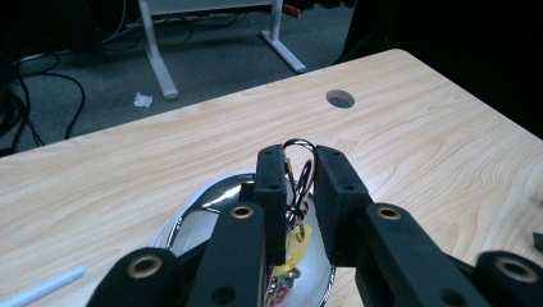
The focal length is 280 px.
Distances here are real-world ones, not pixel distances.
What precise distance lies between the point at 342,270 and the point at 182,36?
1750 millimetres

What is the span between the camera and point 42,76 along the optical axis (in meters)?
1.356

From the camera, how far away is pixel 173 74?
4.771ft

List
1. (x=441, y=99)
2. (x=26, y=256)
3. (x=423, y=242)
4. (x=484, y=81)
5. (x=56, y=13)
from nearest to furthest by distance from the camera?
(x=423, y=242), (x=26, y=256), (x=441, y=99), (x=484, y=81), (x=56, y=13)

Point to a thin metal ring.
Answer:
(297, 146)

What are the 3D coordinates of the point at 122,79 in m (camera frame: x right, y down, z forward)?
(-0.754, -0.373, 1.405)

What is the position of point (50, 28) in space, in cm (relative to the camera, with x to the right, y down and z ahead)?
(-105.5, -59.8, 132.1)

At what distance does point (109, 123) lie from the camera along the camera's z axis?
1.221 metres

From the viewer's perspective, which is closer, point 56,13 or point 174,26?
point 56,13

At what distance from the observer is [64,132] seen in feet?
3.825

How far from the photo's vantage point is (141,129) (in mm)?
374

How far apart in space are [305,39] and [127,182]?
1790 millimetres

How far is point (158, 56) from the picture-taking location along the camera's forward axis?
1430 mm

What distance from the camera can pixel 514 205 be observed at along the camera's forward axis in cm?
36.2

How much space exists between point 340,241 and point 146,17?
1497 mm

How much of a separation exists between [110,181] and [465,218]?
0.431m

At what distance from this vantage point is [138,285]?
5.0 centimetres

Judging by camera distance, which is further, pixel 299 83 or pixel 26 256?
pixel 299 83
